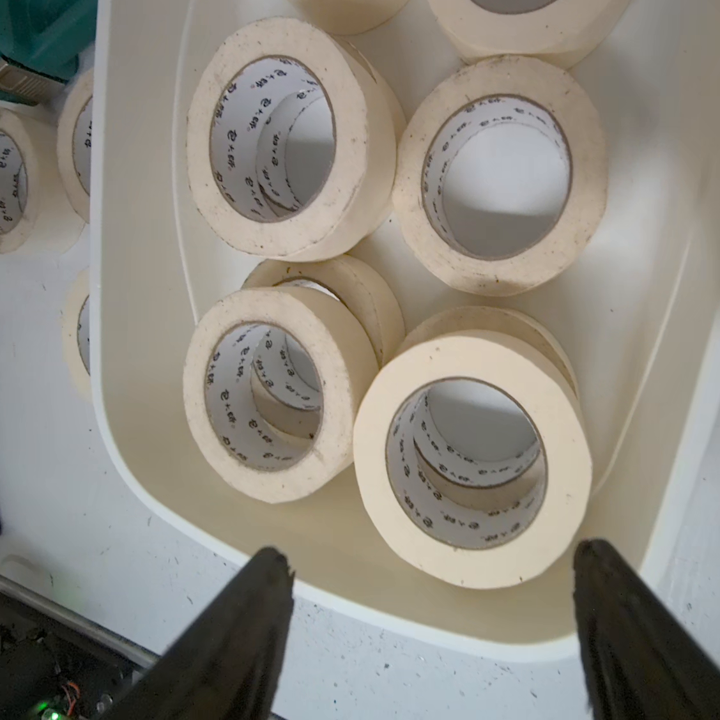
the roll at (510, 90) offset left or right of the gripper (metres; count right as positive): 0.045
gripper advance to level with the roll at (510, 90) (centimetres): 19.1
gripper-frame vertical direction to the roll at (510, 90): up
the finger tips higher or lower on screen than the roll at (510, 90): lower
